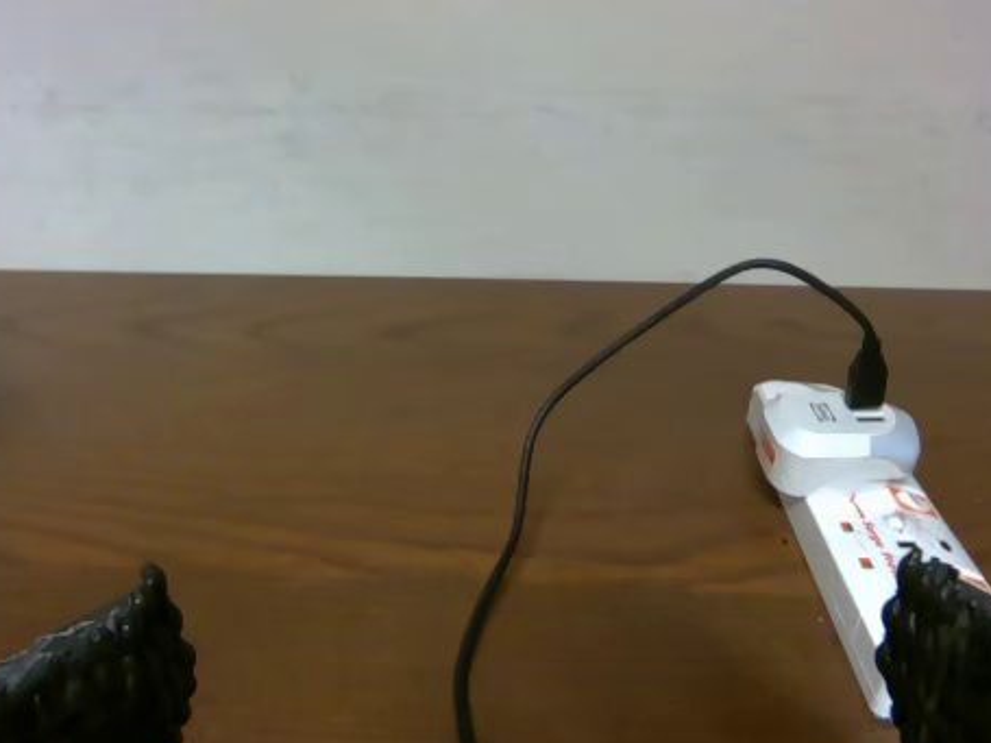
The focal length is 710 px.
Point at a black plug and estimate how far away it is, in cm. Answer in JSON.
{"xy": [865, 391], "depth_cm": 33.4}
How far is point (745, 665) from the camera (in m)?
0.28
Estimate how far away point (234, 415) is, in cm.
43.8
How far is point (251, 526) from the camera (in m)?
0.35
